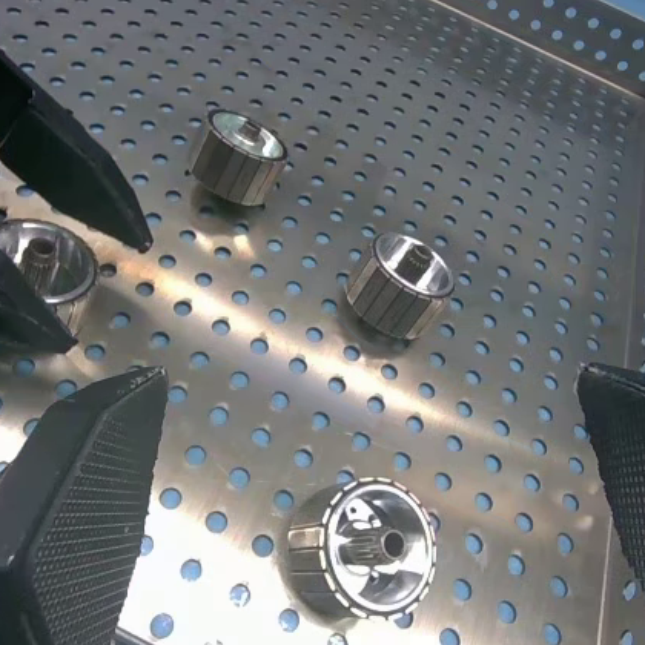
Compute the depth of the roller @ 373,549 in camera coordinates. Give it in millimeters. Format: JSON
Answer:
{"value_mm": 161}
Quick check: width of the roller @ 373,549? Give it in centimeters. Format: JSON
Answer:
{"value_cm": 4.3}
